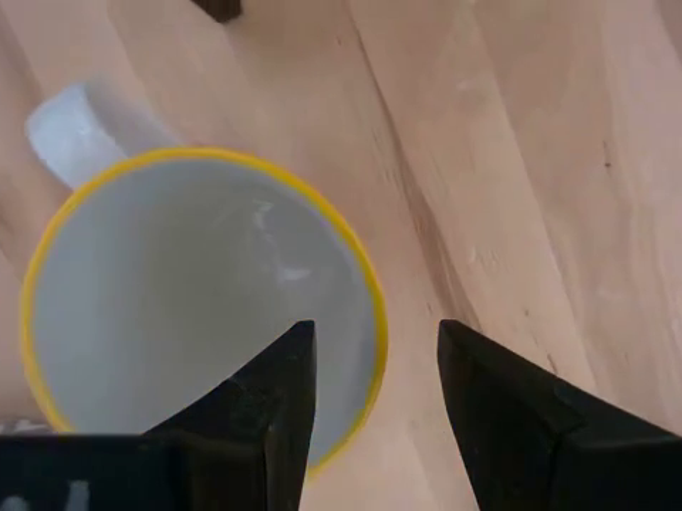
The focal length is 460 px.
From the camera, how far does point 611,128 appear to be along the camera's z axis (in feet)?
0.652

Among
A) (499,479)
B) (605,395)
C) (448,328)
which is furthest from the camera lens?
(605,395)

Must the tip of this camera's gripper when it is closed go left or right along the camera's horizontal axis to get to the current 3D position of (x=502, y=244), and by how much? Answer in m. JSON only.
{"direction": "right", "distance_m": 0.062}

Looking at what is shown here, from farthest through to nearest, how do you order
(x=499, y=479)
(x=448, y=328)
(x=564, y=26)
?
(x=564, y=26)
(x=448, y=328)
(x=499, y=479)

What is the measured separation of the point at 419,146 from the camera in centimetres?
20.1

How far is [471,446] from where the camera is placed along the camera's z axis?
87 millimetres

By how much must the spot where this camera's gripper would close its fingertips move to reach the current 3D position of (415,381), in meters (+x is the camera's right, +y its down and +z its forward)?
(0.025, 0.041, 0.110)

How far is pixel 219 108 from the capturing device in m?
0.199

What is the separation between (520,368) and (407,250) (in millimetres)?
131

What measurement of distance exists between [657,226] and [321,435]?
183mm

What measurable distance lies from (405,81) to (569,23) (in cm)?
7.2

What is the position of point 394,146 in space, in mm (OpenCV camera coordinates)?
(23, -47, 201)

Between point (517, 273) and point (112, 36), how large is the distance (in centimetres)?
20.4

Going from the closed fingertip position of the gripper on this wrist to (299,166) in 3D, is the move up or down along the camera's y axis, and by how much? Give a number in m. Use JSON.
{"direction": "up", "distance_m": 0.058}

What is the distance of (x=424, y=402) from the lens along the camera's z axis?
0.221 m

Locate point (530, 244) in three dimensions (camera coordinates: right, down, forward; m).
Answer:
(0.085, -0.005, 0.208)

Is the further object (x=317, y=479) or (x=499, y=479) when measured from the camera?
(x=317, y=479)

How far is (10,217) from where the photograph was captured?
0.678 ft

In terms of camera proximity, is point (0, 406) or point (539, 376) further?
point (0, 406)

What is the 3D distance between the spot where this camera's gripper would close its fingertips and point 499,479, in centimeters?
4.1

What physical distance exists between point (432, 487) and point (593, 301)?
0.119 metres

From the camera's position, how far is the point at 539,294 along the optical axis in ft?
0.695

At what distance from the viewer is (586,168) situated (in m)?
0.202

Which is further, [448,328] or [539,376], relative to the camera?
[448,328]

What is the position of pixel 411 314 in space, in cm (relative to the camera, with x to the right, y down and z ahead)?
(3.2, 2.7, 21.4)

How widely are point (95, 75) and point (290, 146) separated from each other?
0.088 m

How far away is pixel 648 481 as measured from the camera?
44mm
